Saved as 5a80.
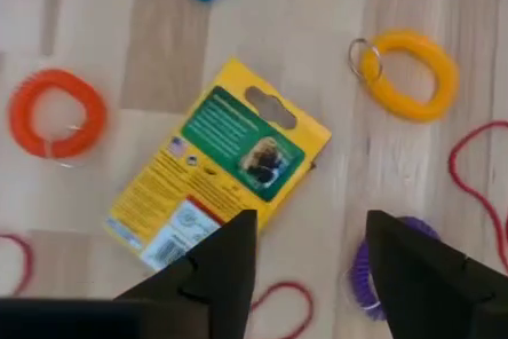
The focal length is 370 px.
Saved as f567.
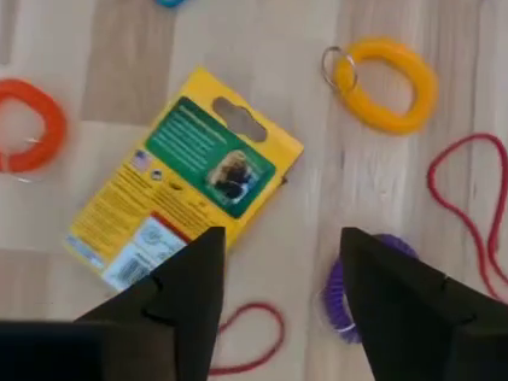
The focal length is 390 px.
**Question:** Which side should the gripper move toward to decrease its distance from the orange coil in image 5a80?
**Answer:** left

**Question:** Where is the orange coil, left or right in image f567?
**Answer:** left

